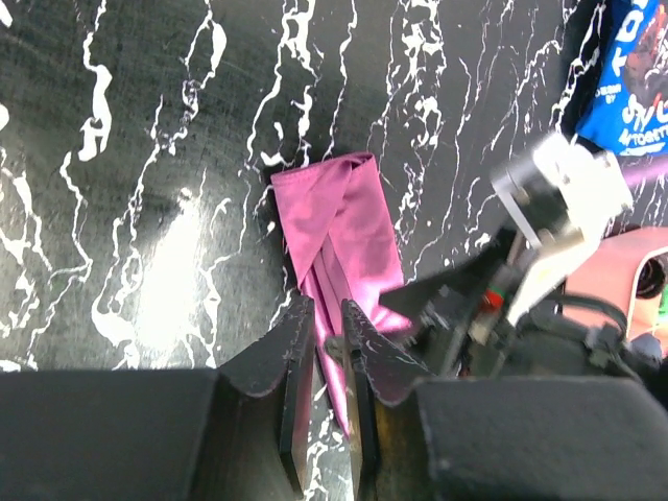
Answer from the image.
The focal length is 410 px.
gripper advance to level with the fabric at (332, 208): 13.1 cm.
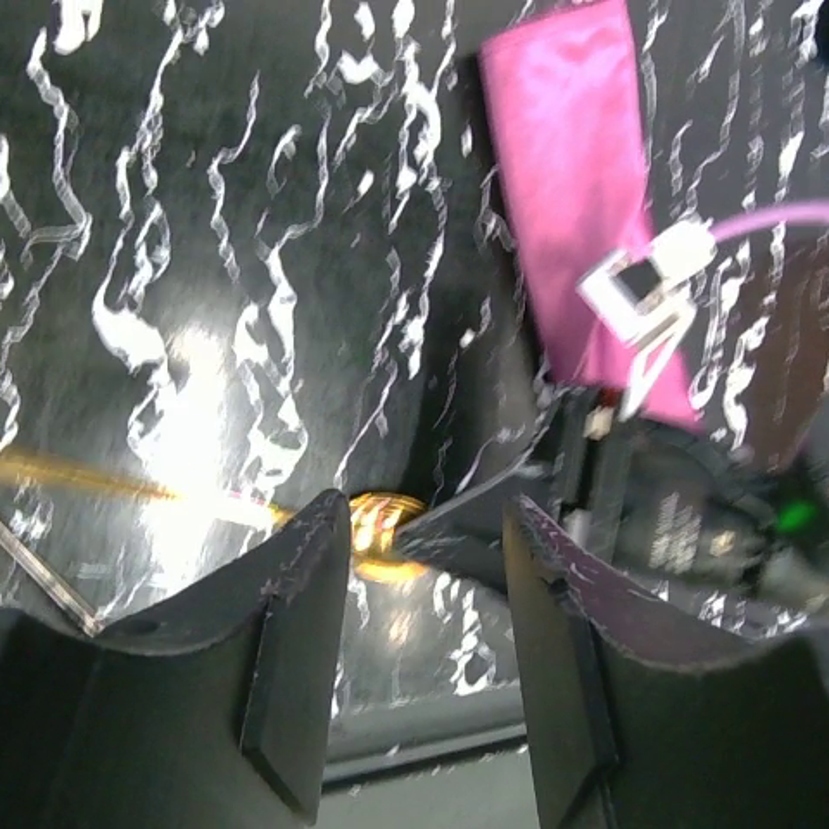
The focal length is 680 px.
gripper advance to level with the fabric at (562, 69): 25.4 cm.
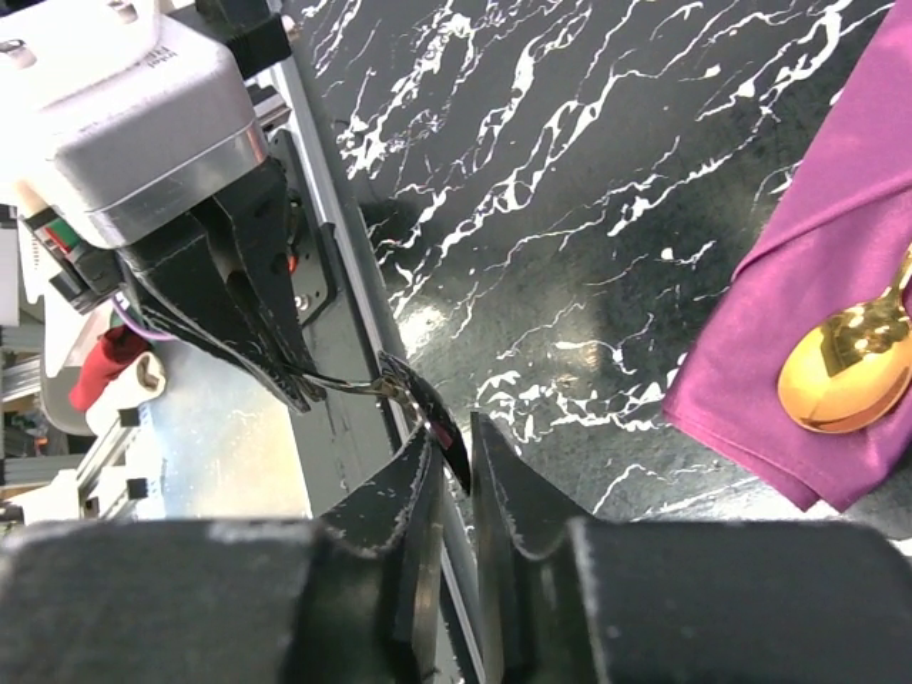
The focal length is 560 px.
gripper advance to level with the spoon at (847, 374): 4.2 cm.
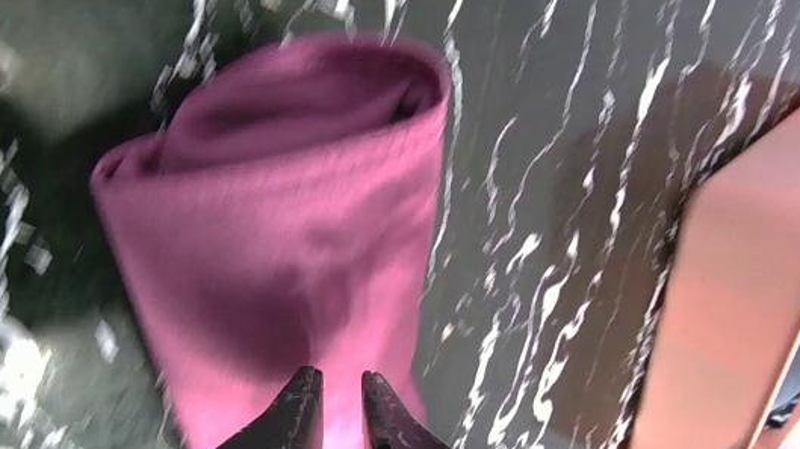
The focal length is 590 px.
gripper advance to level with the fabric at (268, 224): 1.4 cm.
